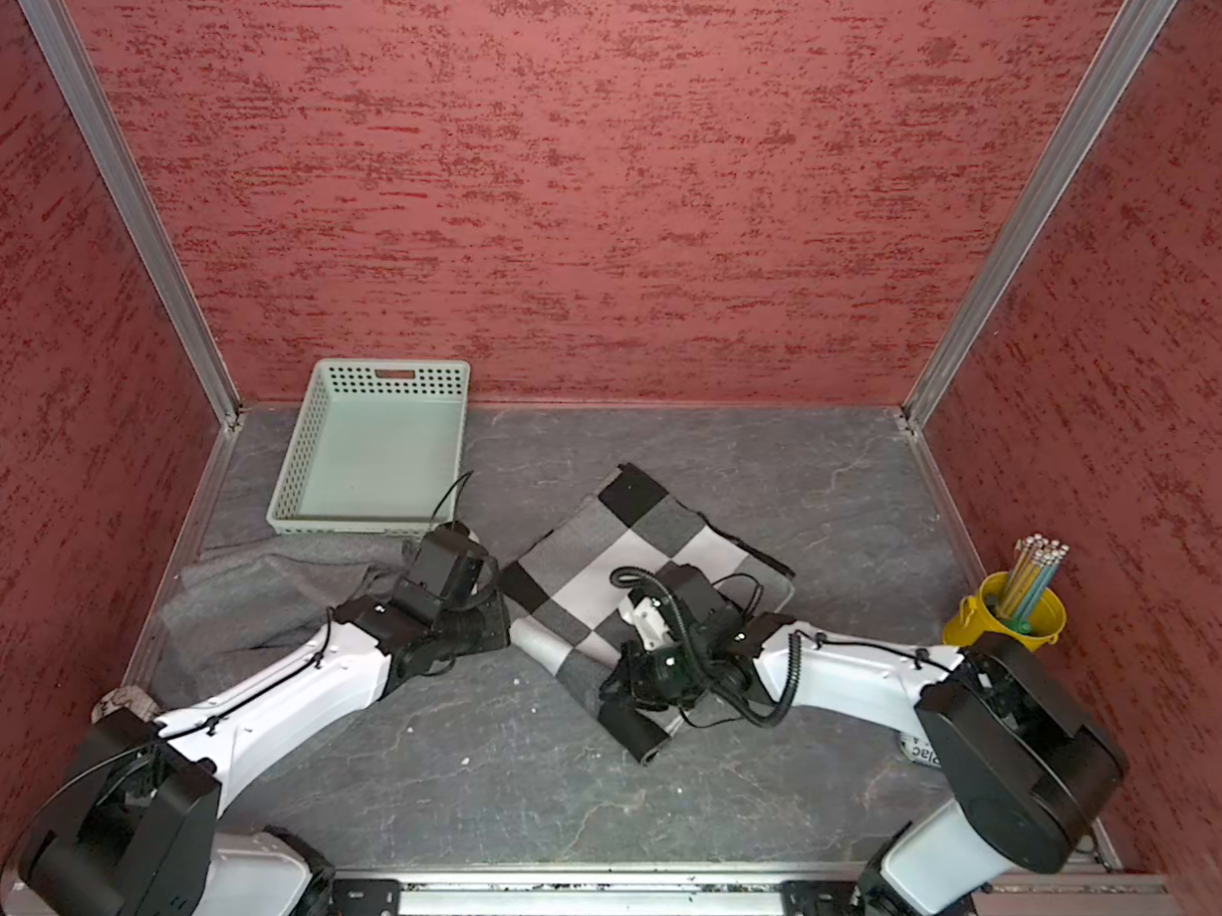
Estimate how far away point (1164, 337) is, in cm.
78.1
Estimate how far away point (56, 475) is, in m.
0.82
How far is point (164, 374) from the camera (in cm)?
108.5
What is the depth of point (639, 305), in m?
1.10
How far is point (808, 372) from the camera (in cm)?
120.7
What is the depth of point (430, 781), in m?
0.85
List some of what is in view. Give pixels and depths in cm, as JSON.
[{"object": "colored pencils bundle", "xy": [1035, 561], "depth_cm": 84.8}]
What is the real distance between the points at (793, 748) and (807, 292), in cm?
64.9
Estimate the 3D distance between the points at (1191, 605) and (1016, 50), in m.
0.65
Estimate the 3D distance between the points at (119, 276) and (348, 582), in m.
0.51
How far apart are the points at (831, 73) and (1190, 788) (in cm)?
86.9
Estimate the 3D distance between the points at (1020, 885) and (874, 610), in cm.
34.1
